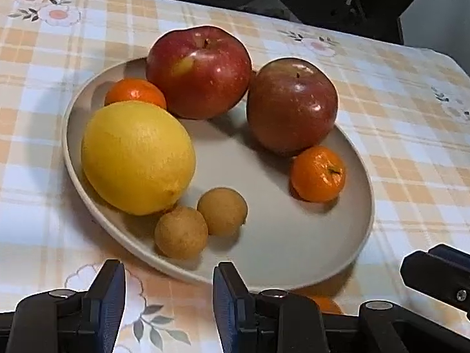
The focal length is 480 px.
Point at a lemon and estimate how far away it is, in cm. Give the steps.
Pixel: (138, 153)
Edges: (86, 126), (186, 186)
Size in the image = √((186 − 86)² + (186 − 126)²) = 117 px
Actual size ≈ 5.9 cm
Depth = focal length × actual size ÷ size in the image = 480 × 5.9 ÷ 117 = 24.2 cm
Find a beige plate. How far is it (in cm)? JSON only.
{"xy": [292, 244], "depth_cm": 27.5}
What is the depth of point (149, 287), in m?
0.237
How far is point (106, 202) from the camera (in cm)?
25.7
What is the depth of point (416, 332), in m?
0.082
